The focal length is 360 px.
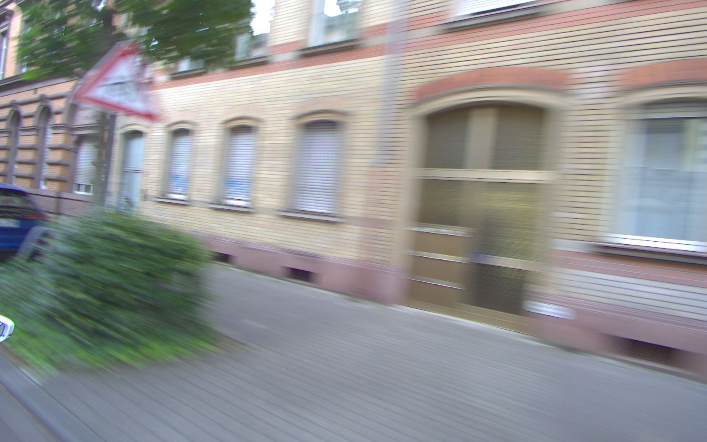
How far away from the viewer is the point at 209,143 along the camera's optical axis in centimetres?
928

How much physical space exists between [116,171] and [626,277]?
13260 millimetres

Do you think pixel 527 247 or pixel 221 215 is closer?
pixel 527 247

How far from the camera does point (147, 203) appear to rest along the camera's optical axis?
1059cm

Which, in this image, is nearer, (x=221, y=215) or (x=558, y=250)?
(x=558, y=250)

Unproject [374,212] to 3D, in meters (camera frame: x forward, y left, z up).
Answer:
(6.60, -0.35, 0.32)

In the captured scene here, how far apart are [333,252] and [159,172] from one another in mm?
6389

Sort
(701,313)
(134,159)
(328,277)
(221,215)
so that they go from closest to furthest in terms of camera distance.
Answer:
(701,313), (328,277), (221,215), (134,159)

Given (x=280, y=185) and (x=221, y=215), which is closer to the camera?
(x=280, y=185)

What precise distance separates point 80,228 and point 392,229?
12.0 meters

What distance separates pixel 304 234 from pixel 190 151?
15.0 feet

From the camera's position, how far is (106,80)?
3.51 metres

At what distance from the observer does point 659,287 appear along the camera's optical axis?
4.62 metres

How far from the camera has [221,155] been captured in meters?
9.05

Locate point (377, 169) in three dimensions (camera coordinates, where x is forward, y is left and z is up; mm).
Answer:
(6577, -400, 1072)

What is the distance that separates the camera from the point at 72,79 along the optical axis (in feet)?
16.9

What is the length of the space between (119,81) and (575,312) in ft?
20.0

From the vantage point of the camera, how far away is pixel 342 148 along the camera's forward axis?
722cm

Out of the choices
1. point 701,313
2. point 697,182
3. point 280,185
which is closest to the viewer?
point 701,313

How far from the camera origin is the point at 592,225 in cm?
499

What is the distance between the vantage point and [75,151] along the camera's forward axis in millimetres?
13883

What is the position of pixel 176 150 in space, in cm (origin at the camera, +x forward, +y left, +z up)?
(1029, 507, 218)

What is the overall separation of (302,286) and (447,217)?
3163 mm
